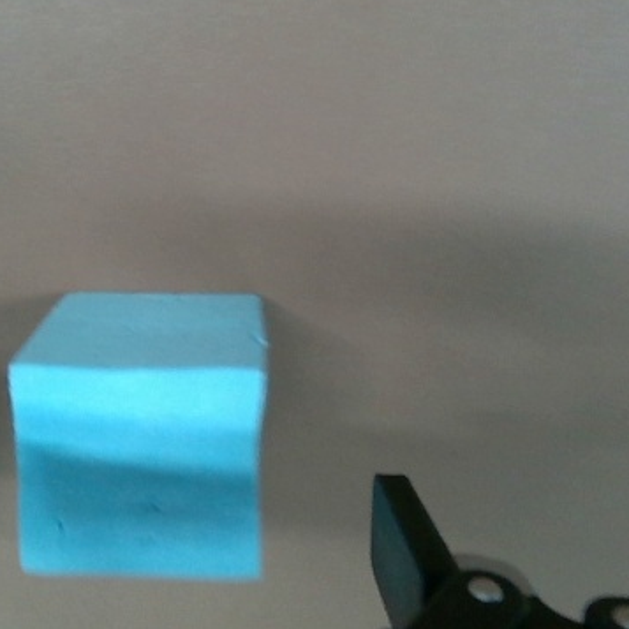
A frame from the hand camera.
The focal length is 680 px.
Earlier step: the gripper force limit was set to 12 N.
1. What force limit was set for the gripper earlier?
The gripper force limit was set to 12 N.
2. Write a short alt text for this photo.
A light blue foam-like block sits on a plain greyish surface, with part of a black gripper at the lower right.
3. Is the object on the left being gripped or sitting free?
Sitting free
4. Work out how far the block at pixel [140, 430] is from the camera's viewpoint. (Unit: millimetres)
165 millimeters
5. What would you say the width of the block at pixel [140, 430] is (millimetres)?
60 millimeters
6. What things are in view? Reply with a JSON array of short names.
["light blue block", "black gripper finger", "plain greyish-brown surface"]
